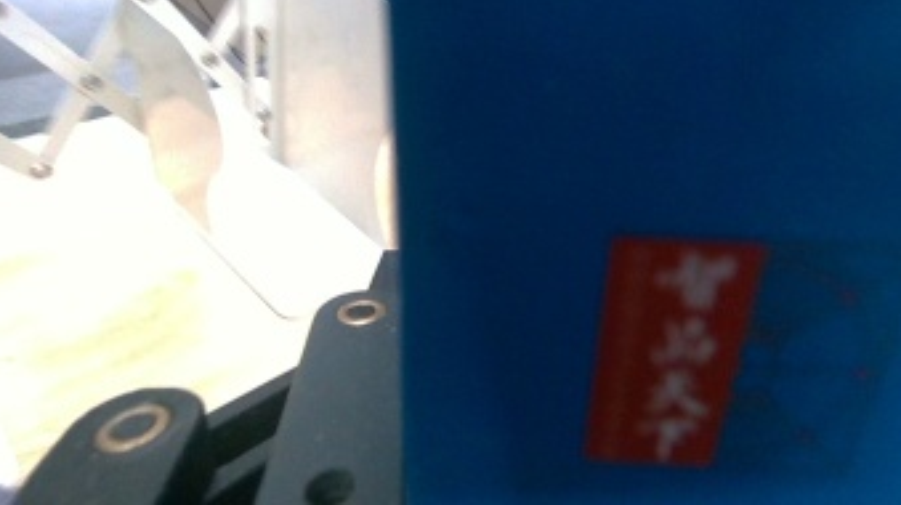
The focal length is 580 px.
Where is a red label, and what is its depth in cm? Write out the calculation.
Position in the image: (684, 285)
Endpoints: (602, 342), (736, 360)
Size in the image = √((736 - 602)² + (360 - 342)²) = 135 px
Real size ≈ 1.2 cm
Depth = focal length × real size / size in the image = 580 × 1.2 / 135 = 5.2 cm
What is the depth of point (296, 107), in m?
0.411
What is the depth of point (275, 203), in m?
0.417
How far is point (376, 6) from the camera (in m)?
0.322
